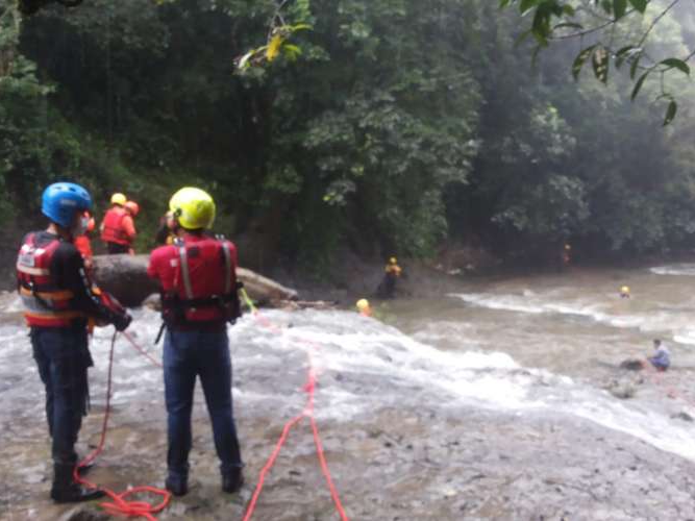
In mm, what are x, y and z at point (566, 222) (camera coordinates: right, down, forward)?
(8003, -1391, 25647)

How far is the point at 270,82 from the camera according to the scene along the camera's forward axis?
16052 millimetres

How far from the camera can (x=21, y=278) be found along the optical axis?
375 centimetres

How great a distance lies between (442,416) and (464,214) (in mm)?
20885

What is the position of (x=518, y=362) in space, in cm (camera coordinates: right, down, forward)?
(294, 175, 1209)

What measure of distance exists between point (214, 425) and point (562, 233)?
2397 centimetres

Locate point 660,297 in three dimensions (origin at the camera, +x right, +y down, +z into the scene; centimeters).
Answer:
(911, 108, 2040)

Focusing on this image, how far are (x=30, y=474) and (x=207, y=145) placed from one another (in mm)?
14320

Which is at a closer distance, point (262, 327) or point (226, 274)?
point (226, 274)

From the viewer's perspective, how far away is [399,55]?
1627 centimetres

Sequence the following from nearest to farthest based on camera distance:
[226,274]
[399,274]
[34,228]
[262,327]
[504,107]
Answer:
[226,274] → [262,327] → [34,228] → [399,274] → [504,107]

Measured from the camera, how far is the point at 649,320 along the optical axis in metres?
16.8

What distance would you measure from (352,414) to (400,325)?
32.3 feet

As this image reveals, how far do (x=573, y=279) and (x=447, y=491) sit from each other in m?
21.5

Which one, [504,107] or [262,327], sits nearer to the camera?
[262,327]

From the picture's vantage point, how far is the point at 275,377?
6907 mm

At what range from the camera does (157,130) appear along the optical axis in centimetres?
1657

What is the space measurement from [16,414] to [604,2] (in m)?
5.00

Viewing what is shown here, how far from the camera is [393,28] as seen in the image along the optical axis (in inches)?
633

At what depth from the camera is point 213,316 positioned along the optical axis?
3.72 metres

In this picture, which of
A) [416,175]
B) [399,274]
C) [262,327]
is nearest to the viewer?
[262,327]

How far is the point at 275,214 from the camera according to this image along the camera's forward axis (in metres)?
18.0
